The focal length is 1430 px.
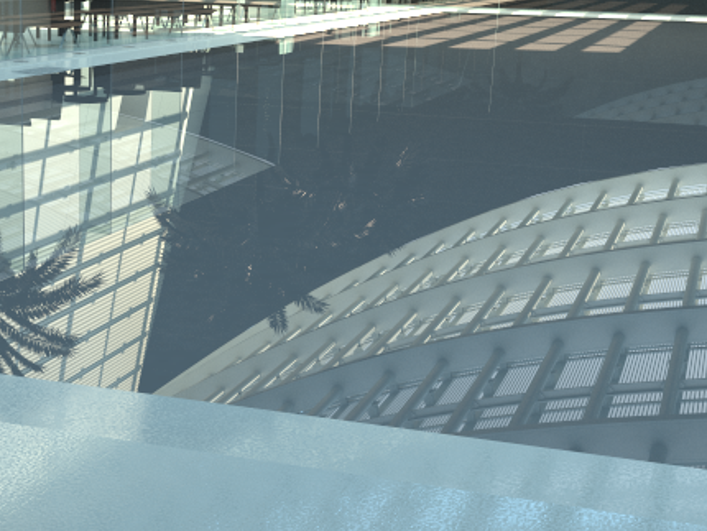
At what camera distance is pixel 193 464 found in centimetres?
397

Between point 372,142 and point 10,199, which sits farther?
point 372,142

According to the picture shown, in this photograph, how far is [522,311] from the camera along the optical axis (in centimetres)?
618

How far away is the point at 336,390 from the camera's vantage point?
4907mm

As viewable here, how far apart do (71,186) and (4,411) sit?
460 cm

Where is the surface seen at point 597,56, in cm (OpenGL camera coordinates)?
(367, 313, -2287)

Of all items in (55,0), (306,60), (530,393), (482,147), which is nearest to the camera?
(530,393)

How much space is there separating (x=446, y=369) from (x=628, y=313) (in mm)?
1312

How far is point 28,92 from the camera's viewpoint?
1440 cm

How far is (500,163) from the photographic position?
10.7 meters

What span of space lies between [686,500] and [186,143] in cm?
754

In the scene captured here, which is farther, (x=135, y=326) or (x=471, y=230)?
(x=471, y=230)

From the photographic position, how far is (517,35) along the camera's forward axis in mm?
28340

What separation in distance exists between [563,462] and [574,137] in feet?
27.5

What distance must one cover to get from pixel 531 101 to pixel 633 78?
3935mm

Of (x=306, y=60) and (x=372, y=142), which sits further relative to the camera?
(x=306, y=60)

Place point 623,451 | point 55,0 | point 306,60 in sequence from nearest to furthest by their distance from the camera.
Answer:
point 623,451
point 55,0
point 306,60

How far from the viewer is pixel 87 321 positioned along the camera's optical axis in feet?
18.5

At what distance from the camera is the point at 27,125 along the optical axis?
463 inches

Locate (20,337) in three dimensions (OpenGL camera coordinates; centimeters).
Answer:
(-126, -27, -535)

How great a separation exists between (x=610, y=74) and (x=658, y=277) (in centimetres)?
1274

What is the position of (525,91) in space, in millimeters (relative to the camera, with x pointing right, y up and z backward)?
(1880, 1910, -16566)

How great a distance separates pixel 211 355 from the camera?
5.24 meters
